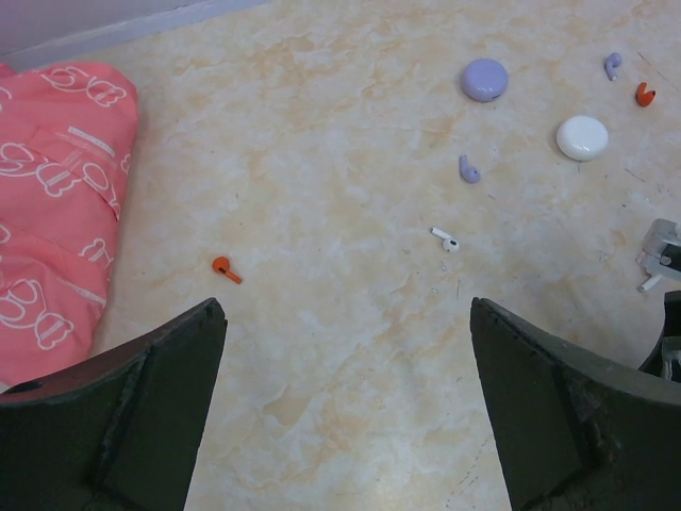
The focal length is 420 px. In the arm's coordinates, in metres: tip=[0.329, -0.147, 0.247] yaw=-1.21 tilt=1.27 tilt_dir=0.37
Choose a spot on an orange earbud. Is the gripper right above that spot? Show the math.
Orange earbud: at (220, 265)
Spot straight below the gripper: (357, 380)
Error right in the image: about -0.126 m
Error up in the image: about 0.101 m
Image right, in the arm's axes = (cos(yaw), sin(yaw)) = (cos(-1.21), sin(-1.21)) = (0.353, -0.936)
Image up, in the arm's axes = (-sin(yaw), cos(yaw)) = (0.936, 0.353)
Move = error right * image right + error up * image up = -0.126 * (0.353, -0.936) + 0.101 * (0.936, 0.353) = (0.050, 0.154) m
New position = tip + move = (0.329, -0.147) + (0.050, 0.154) = (0.379, 0.007) m
Distance to move = sqrt(0.050^2 + 0.154^2) = 0.162 m
Lined up (within 0.02 m)? 0.162 >= 0.02, so no
